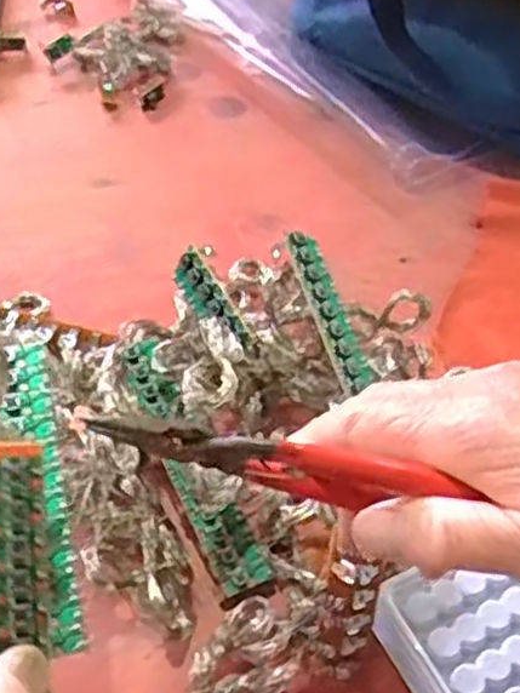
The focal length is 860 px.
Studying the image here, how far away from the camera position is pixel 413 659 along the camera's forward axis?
314 millimetres

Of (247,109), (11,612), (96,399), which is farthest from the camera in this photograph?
(247,109)

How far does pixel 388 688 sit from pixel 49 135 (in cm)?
38.7

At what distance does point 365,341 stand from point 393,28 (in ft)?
0.742

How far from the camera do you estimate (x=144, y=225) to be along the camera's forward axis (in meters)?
0.498

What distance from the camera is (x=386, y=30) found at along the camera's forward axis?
53.6 cm

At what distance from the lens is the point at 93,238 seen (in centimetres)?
48.8

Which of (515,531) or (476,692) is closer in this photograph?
(515,531)

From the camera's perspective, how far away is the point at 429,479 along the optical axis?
0.778ft

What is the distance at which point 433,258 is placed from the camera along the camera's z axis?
478mm

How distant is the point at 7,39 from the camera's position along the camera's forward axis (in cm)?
60.9

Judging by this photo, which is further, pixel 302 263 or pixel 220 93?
pixel 220 93

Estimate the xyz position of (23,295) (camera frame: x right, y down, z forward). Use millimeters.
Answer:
(-120, -25, 454)

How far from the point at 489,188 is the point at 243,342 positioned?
214 millimetres

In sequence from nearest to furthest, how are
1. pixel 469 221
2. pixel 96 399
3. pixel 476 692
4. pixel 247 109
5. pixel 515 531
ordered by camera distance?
pixel 515 531
pixel 476 692
pixel 96 399
pixel 469 221
pixel 247 109

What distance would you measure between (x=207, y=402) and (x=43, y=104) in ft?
0.997

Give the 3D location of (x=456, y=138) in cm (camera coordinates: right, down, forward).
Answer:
(12.2, -12.8, 54.4)

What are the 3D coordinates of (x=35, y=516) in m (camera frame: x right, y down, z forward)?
(-0.063, 0.048, 0.243)

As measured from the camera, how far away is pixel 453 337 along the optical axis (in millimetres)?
439

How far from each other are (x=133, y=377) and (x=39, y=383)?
0.181ft

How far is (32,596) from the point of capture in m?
0.244

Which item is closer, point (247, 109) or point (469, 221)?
point (469, 221)

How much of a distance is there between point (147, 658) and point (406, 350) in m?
0.185
